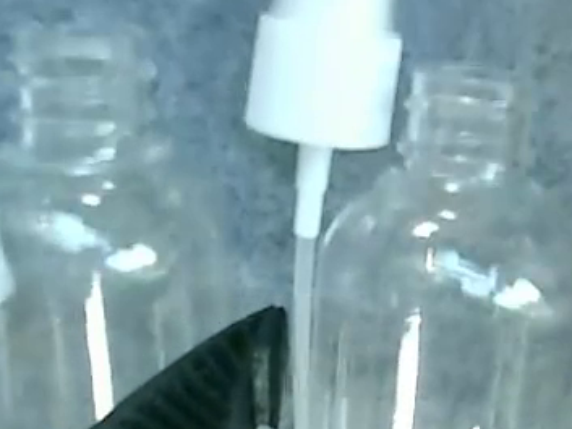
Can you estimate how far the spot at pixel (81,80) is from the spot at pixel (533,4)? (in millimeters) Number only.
78
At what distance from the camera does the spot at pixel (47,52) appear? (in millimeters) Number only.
127
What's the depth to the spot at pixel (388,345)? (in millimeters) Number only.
137
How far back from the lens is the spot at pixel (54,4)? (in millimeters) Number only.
125
